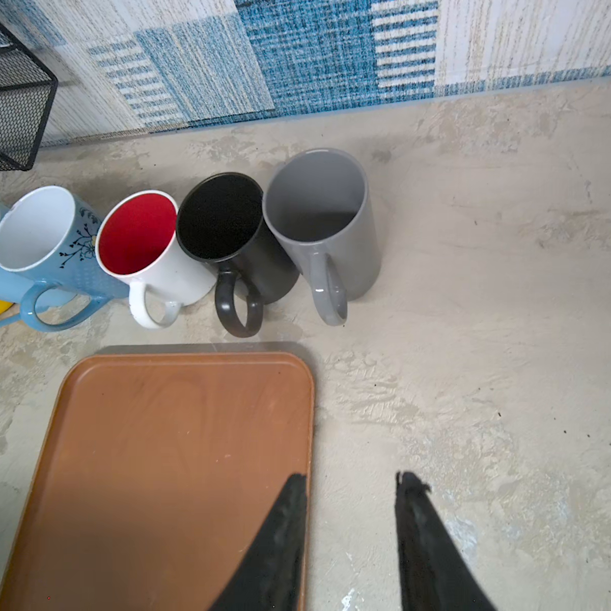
* **sideways alignment to the light blue mug at pixel column 49, row 227:** left: 30 cm
* **TCP approach distance the light blue mug at pixel column 49, row 227:** 28 cm
